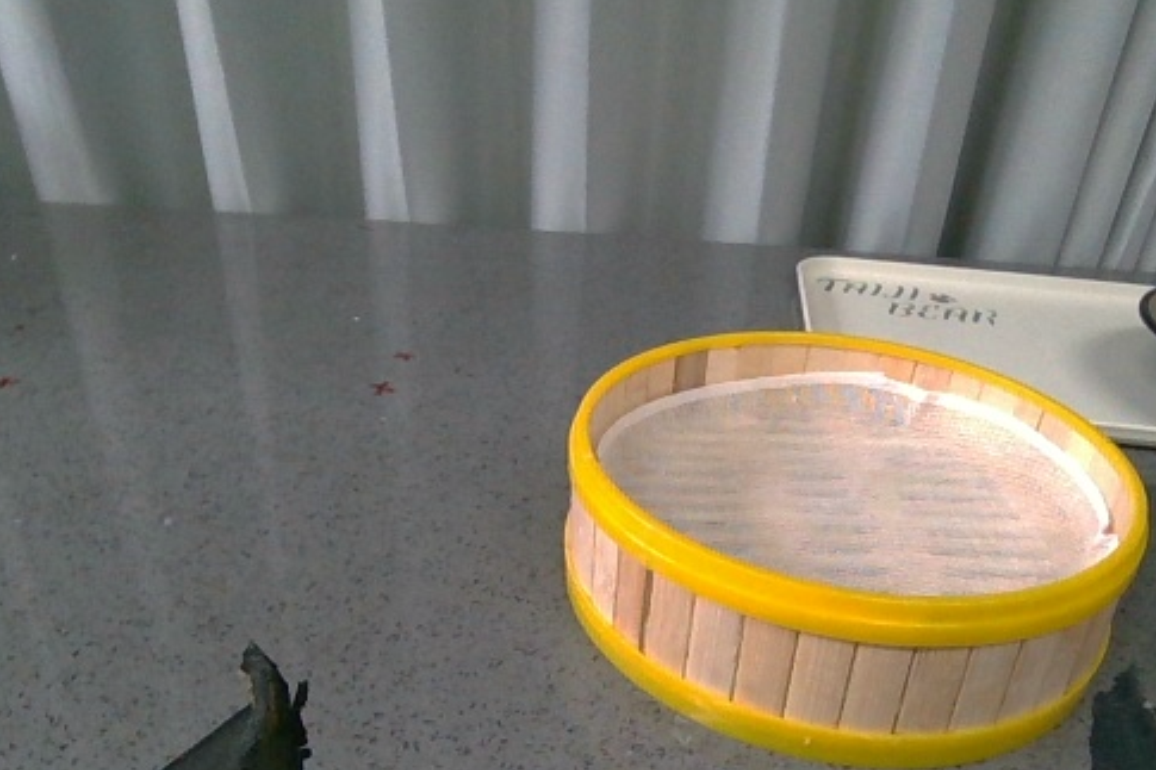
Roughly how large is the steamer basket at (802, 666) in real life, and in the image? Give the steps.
True span ~ 18.4 cm
Edges: (572, 491), (1113, 606)
Span in the image = sqrt((1113 - 572)**2 + (606 - 491)**2) = 553 px
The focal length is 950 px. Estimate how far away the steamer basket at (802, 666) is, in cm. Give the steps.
Depth = focal length * true span / span in the image = 950 * 18.4 / 553 = 31.6 cm
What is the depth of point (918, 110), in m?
0.741
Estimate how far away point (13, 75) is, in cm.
76.6
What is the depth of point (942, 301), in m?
0.729
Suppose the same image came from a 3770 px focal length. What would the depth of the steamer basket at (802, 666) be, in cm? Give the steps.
Depth = focal length * true span / span in the image = 3770 * 18.4 / 553 = 125.4 cm
